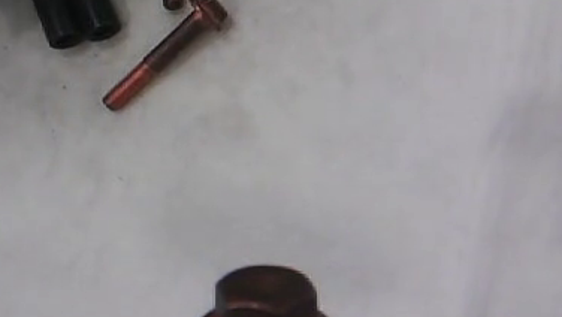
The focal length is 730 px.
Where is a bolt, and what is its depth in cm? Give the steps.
Location: (208, 17)
Edges: (122, 108), (216, 0)
Span in pixels = √((216 − 122)² + (108 − 0)²) = 143 px
Real span ≈ 7.1 cm
Distance from the camera = focal length × real span / span in pixels = 730 × 7.1 / 143 = 36.2 cm
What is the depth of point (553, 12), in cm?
33.0
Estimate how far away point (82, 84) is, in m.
0.370
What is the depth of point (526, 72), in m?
0.331
